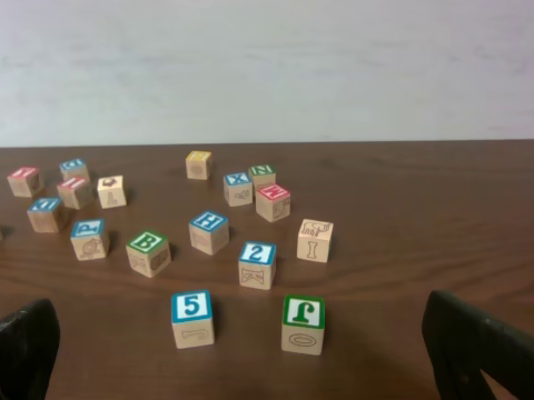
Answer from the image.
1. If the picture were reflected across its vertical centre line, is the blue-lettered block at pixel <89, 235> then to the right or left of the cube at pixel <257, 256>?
Right
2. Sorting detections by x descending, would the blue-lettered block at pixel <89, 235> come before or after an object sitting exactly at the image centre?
After
